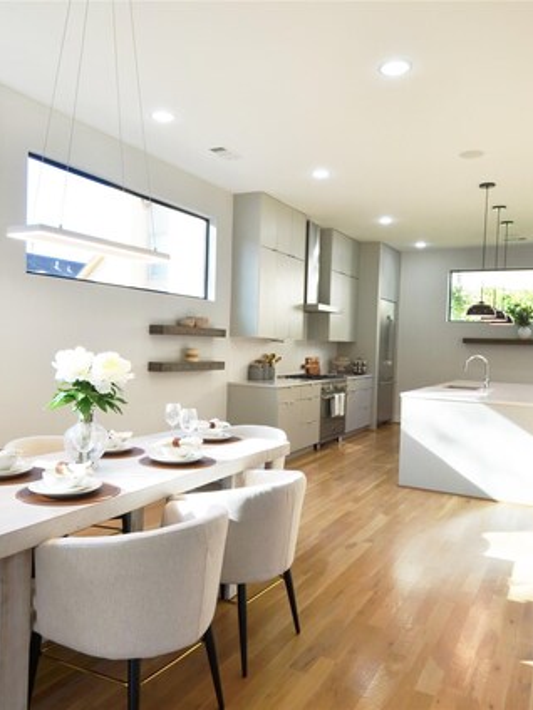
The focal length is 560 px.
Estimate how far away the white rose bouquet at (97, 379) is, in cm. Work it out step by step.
Opposite edges: (53, 376), (134, 376)
True size ≈ 31.4 cm
Size in the image = 134 - 53 = 81 px
Distance = focal length * true size / size in the image = 560 * 31.4 / 81 = 217.1 cm
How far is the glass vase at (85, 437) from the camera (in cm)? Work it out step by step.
Opposite edges: (90, 414), (90, 465)
True size ≈ 20.9 cm
Size in the image = 465 - 414 = 51 px
Distance = focal length * true size / size in the image = 560 * 20.9 / 51 = 229.5 cm
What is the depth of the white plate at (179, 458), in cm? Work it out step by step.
Opposite edges: (147, 459), (204, 458)
True size ≈ 25.7 cm
Size in the image = sqrt((204 - 147)^2 + (459 - 458)^2) = 57 px
Distance = focal length * true size / size in the image = 560 * 25.7 / 57 = 252.5 cm
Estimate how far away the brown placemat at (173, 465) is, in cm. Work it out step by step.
Opposite edges: (140, 463), (215, 462)
True size ≈ 34.1 cm
Size in the image = sqrt((215 - 140)^2 + (463 - 462)^2) = 75 px
Distance = focal length * true size / size in the image = 560 * 34.1 / 75 = 254.6 cm
